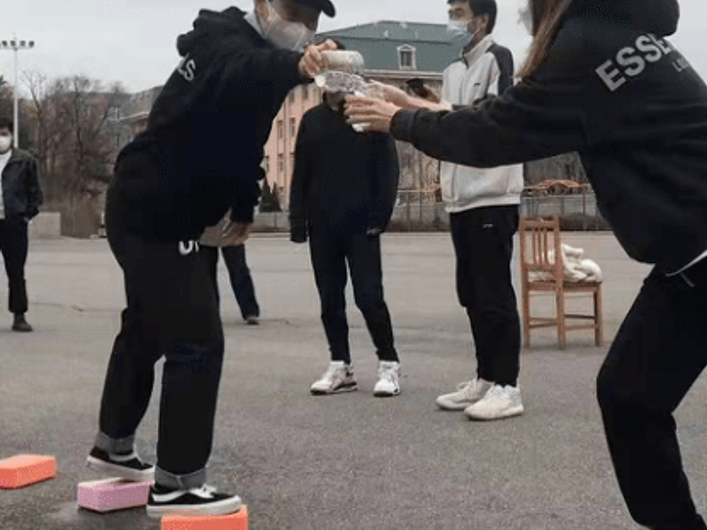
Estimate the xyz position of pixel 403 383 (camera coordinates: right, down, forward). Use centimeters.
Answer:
(32, 73, 858)

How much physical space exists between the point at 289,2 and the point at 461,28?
295 cm

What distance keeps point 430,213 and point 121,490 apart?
52832 mm

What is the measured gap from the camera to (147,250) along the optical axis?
489 centimetres

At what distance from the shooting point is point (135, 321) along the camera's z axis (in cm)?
517

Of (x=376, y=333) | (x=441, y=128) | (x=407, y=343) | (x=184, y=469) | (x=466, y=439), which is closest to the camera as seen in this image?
(x=441, y=128)

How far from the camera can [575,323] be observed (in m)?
13.1

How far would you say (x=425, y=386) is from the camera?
332 inches

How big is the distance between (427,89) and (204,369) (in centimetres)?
125

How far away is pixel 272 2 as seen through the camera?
4.73 meters

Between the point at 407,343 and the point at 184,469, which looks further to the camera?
the point at 407,343

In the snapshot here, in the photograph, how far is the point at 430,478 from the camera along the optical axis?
5537 mm

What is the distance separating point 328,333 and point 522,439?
205cm

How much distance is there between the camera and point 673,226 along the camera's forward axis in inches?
126

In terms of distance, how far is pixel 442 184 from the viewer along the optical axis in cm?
757

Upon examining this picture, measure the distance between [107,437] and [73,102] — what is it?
75.8 metres

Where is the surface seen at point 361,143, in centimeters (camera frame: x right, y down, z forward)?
(5, -73, 821)

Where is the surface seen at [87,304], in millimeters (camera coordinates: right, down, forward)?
(-3082, 452, 16373)

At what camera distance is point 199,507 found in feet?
15.4

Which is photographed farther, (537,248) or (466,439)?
(537,248)

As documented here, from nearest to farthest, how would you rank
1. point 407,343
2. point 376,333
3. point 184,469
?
point 184,469 → point 376,333 → point 407,343

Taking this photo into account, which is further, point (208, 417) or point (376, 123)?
point (208, 417)

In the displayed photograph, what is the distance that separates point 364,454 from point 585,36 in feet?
10.4
